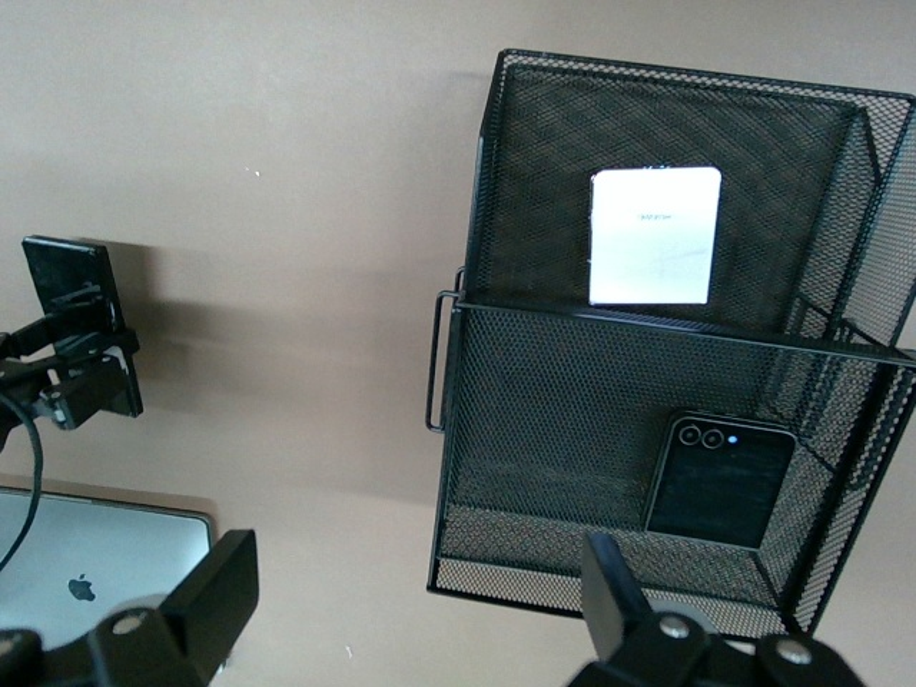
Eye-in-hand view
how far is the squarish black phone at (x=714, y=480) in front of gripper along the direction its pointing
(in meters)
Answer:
0.164 m.
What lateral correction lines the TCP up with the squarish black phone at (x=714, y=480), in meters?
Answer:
Right by 0.166 m.
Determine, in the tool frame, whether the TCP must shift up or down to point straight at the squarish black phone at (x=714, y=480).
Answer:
Down.
